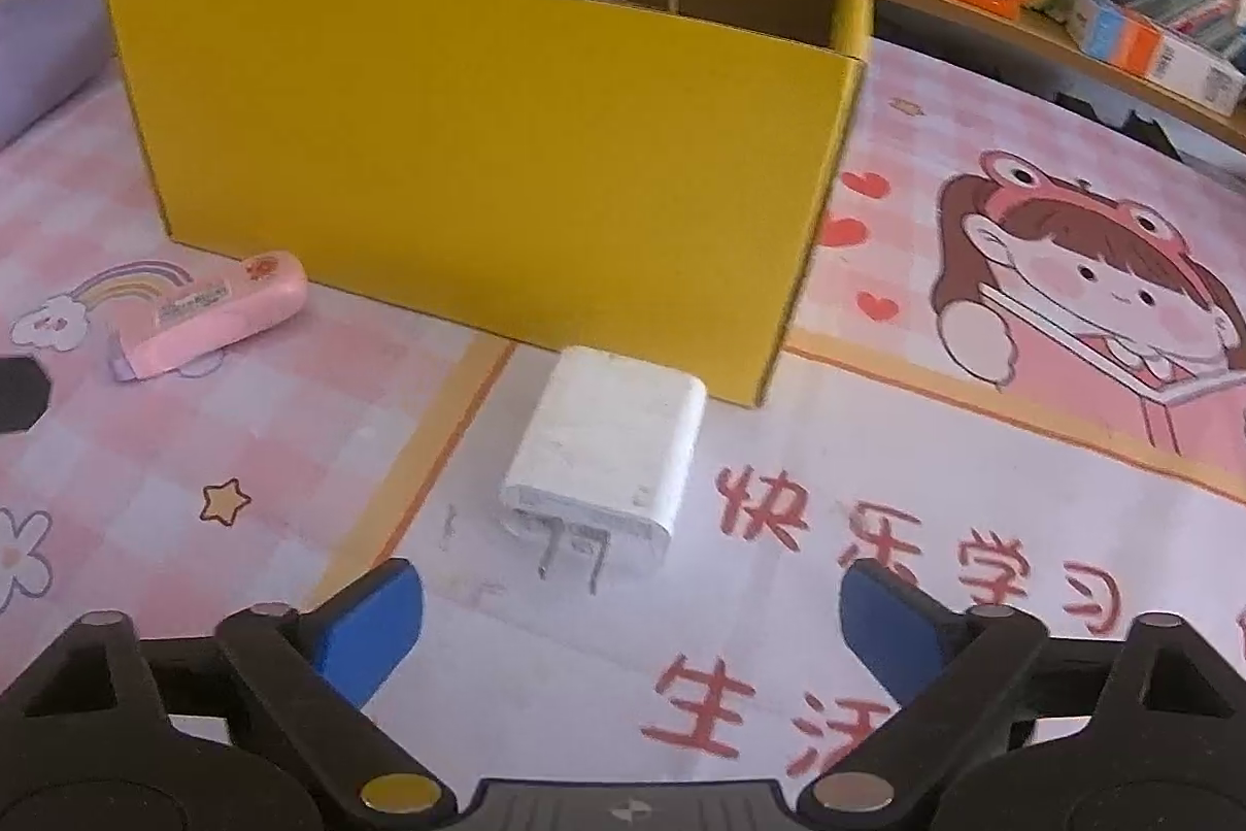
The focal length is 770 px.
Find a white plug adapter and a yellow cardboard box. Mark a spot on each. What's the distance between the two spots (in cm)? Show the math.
White plug adapter: pixel (602, 461), depth ~ 19.1 cm
Yellow cardboard box: pixel (523, 163), depth ~ 19.5 cm
Difference in the image plane ~ 8.0 cm
Depth difference = 19.5 - 19.1 = 0.4 cm
Straight-line distance = sqrt(difference in the image plane**2 + depth difference**2) = sqrt(8.0**2 + 0.4**2) = 8.0 cm
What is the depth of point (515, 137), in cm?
19.0
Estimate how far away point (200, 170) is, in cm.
23.6
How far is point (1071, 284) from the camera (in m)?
0.312
